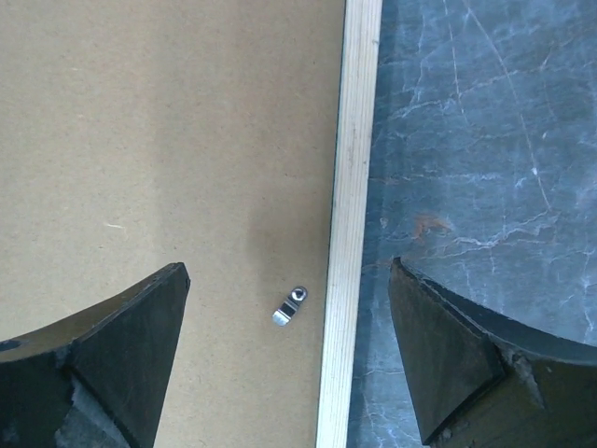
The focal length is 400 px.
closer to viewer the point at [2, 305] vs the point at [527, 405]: the point at [527, 405]
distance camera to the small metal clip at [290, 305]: 20 centimeters
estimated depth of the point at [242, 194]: 19 centimeters
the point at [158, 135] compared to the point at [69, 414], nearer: the point at [69, 414]
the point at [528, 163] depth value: 19 centimeters
